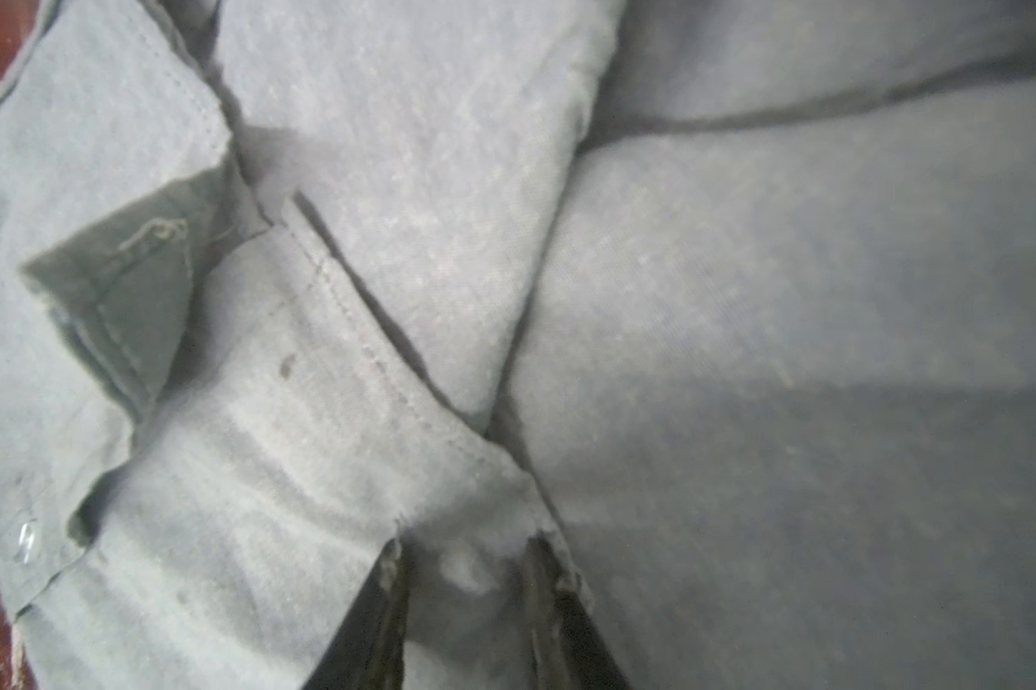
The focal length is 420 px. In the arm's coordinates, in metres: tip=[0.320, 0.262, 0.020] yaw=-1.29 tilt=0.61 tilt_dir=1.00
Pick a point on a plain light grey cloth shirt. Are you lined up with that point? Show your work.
Plain light grey cloth shirt: at (307, 311)
Where the gripper would land if it went straight down: (455, 559)
Offset right in the picture ≈ -0.035 m
Offset up in the picture ≈ 0.052 m
Picture right, in the arm's axes = (cos(yaw), sin(yaw)) = (cos(-1.29), sin(-1.29)) = (0.277, -0.961)
Picture up, in the arm's axes = (-sin(yaw), cos(yaw)) = (0.961, 0.277)
Move = offset right × picture right + offset up × picture up = -0.035 × (0.277, -0.961) + 0.052 × (0.961, 0.277) = (0.040, 0.048) m
Goal = tip + move = (0.320, 0.262) + (0.040, 0.048) = (0.360, 0.310) m
Distance to move = √(0.040² + 0.048²) = 0.062 m
Lined up (within 0.02 m)? 0.062 ≥ 0.02, so no
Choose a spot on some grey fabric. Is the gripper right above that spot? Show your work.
Grey fabric: at (784, 411)
Where the gripper would land if it went straight down: (455, 559)
Offset right in the picture ≈ 0.062 m
Offset up in the picture ≈ 0.035 m
Picture right, in the arm's axes = (cos(yaw), sin(yaw)) = (cos(-1.29), sin(-1.29)) = (0.277, -0.961)
Picture up, in the arm's axes = (-sin(yaw), cos(yaw)) = (0.961, 0.277)
Move = offset right × picture right + offset up × picture up = 0.062 × (0.277, -0.961) + 0.035 × (0.961, 0.277) = (0.051, -0.050) m
Goal = tip + move = (0.320, 0.262) + (0.051, -0.050) = (0.371, 0.212) m
Distance to move = √(0.051² + (-0.050)²) = 0.071 m
Lined up (within 0.02 m)? 0.071 ≥ 0.02, so no
